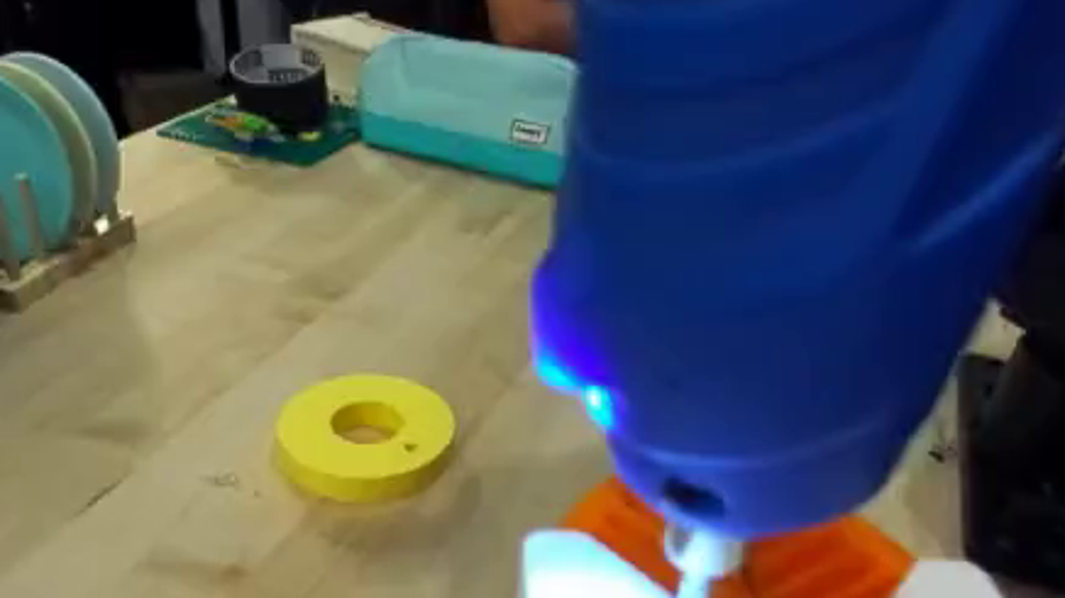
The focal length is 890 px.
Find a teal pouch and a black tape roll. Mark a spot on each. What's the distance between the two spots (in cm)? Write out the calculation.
Teal pouch: pixel (465, 101), depth ≈ 77.1 cm
Black tape roll: pixel (279, 72), depth ≈ 81.5 cm
Gap in the image plane ≈ 17.6 cm
Depth gap = 81.5 - 77.1 = 4.4 cm
Distance = sqrt(gap in the image plane^2 + depth gap^2) = sqrt(17.6^2 + 4.4^2) = 18.1 cm
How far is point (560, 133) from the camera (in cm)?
74.3
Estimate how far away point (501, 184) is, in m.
0.772
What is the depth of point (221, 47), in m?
2.497
